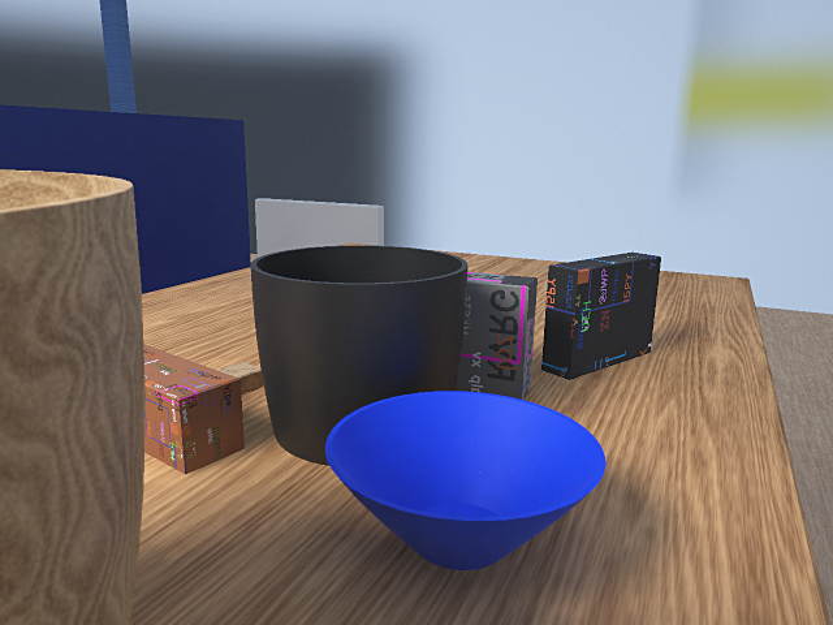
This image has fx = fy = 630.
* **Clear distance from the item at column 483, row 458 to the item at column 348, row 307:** 8 mm
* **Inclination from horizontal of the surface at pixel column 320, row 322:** 88°
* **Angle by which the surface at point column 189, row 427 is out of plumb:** 0°
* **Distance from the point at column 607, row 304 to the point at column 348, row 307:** 204 mm
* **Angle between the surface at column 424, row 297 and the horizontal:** 89°
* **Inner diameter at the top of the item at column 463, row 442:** 91 mm
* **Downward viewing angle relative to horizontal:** 15°
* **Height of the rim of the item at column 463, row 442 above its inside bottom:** 35 mm
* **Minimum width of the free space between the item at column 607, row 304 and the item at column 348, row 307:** 87 mm
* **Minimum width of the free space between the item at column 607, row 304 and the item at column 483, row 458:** 133 mm
